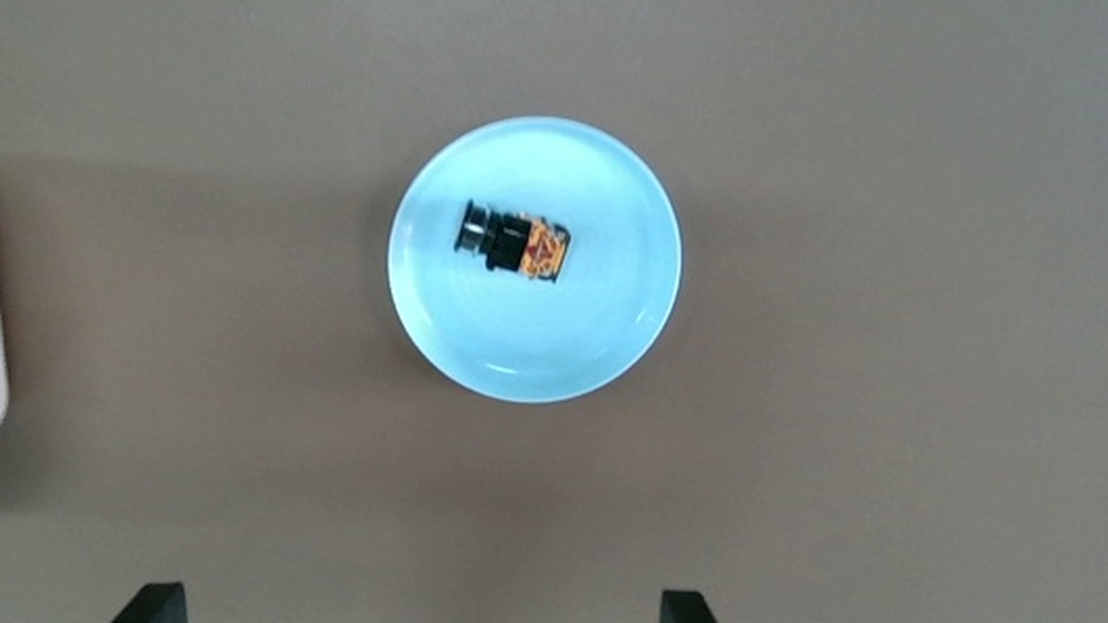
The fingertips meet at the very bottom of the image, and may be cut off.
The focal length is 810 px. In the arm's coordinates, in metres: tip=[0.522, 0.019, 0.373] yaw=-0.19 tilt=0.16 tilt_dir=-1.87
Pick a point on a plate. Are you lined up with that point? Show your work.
Plate: pixel (509, 334)
Going straight down, the gripper lands at: (470, 255)
Error right in the picture ≈ 0.024 m
Error up in the picture ≈ -0.057 m
Picture right, in the arm's axes = (cos(yaw), sin(yaw)) = (cos(-0.19), sin(-0.19)) = (0.982, -0.189)
Picture up, in the arm's axes = (-sin(yaw), cos(yaw)) = (0.189, 0.982)
Move = error right * picture right + error up * picture up = 0.024 * (0.982, -0.189) + (-0.057) * (0.189, 0.982) = (0.013, -0.061) m
Target = tip + move = (0.522, 0.019) + (0.013, -0.061) = (0.535, -0.042) m
Length of the move = sqrt(0.013^2 + (-0.061)^2) = 0.062 m
Lined up (within 0.02 m)? 0.062 >= 0.02, so no
